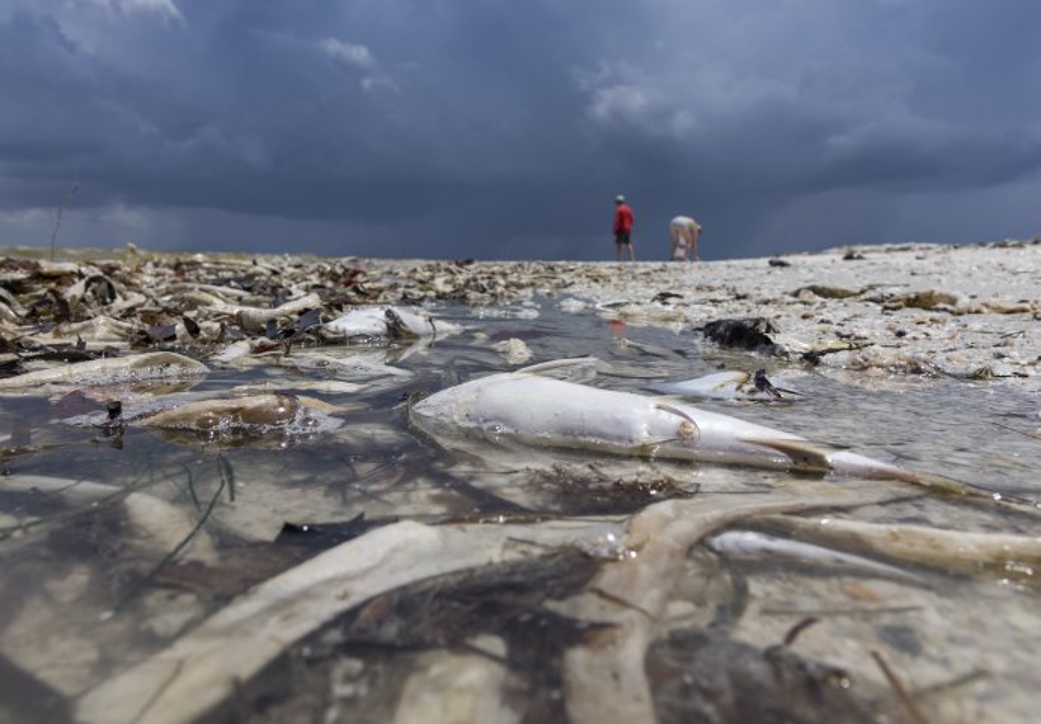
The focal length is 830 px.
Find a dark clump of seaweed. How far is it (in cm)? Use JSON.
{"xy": [608, 490], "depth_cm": 51.0}
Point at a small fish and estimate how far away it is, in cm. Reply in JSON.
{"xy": [800, 554], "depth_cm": 42.1}
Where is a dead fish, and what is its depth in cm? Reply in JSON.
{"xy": [637, 427], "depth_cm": 59.2}
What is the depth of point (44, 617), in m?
0.366
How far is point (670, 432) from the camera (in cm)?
58.7
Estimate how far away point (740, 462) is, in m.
0.565
